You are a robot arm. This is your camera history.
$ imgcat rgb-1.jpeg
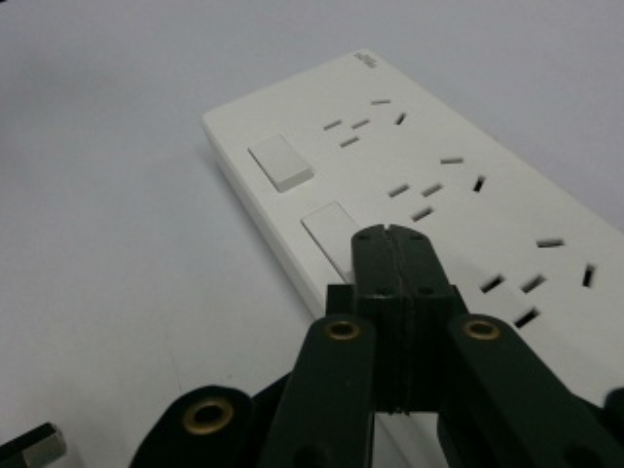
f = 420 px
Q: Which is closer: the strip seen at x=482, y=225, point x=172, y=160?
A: Looks like the strip seen at x=482, y=225.
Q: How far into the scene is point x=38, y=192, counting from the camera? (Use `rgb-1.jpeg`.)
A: It's 8.1 inches away.
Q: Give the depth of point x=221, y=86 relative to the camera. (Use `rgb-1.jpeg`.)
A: The camera is 9.4 inches from point x=221, y=86.
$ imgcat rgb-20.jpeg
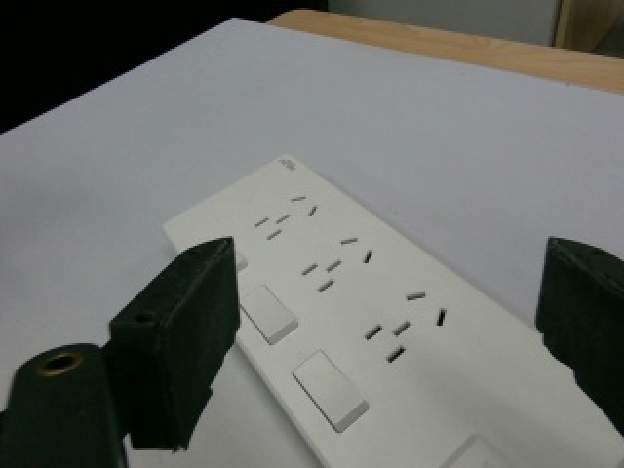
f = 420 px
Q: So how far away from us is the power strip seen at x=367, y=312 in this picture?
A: About 6.5 inches.
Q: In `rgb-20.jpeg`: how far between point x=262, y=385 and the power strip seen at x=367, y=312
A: About 2.2 inches, straight-line.
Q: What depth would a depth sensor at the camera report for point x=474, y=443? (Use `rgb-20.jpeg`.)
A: Estimated at 4.9 inches.
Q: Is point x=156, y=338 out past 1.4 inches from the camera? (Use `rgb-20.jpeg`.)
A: Yes.
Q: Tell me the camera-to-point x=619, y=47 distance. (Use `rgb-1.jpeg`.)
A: 8.3 inches or so.
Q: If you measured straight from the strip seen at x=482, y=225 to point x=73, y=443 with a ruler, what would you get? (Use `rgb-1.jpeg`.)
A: It's about 5.4 inches.
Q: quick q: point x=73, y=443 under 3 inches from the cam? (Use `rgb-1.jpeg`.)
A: No.
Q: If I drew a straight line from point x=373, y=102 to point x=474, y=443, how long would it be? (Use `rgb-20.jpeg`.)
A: ~10.3 inches
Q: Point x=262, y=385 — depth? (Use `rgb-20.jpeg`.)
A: It's 7.2 inches away.
